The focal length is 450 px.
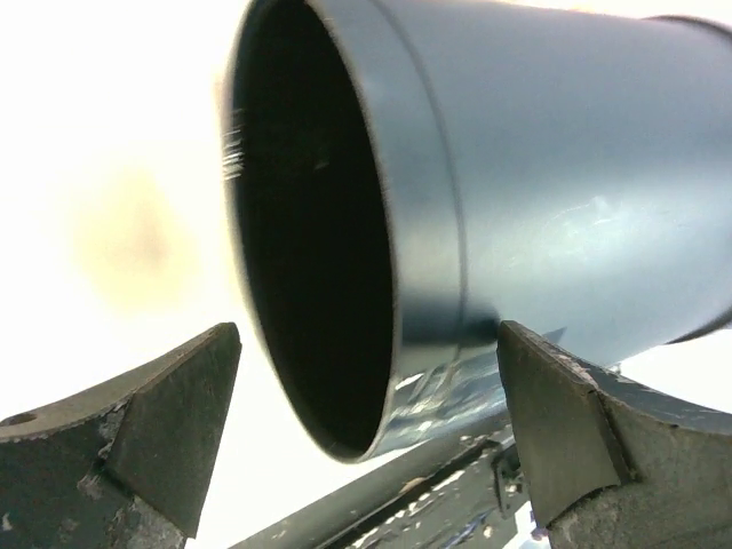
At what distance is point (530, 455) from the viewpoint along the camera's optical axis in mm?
118

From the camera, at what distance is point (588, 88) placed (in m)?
0.147

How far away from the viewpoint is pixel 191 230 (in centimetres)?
29.2

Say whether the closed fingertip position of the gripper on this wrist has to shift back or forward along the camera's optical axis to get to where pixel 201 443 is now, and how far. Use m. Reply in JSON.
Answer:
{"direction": "back", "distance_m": 0.034}

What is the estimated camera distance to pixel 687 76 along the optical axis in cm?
16.5

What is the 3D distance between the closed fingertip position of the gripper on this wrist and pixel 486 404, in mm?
57

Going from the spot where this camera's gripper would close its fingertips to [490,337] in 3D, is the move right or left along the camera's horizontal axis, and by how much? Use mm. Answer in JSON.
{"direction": "right", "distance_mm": 39}

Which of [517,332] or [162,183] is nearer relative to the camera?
[517,332]

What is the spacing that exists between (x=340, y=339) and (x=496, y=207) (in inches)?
5.97

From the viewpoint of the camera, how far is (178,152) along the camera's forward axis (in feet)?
0.950

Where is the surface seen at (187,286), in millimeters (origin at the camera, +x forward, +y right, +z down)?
(288, -121, 8)

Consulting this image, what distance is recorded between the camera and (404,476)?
0.420 m

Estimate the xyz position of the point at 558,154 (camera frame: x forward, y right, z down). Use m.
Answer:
(0.138, 0.058, -0.037)

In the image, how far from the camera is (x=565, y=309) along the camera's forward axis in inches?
5.85

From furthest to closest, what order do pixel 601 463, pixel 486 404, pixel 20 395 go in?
pixel 20 395
pixel 486 404
pixel 601 463

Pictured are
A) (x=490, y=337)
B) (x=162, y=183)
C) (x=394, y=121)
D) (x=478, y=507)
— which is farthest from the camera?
(x=478, y=507)

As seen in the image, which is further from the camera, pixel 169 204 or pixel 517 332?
pixel 169 204

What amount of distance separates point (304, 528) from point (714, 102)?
36.2cm

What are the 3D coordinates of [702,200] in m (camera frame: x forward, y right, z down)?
(0.160, 0.120, -0.027)

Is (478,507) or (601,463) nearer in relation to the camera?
(601,463)

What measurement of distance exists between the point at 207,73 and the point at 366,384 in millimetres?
237

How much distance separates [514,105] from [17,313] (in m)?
0.255

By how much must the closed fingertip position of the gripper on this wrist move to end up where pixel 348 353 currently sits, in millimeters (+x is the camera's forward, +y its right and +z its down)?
(104, -12, 26)

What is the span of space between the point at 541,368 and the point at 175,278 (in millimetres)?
242

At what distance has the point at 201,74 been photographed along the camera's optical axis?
304 mm

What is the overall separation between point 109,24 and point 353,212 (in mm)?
187

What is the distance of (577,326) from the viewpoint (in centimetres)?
15.5
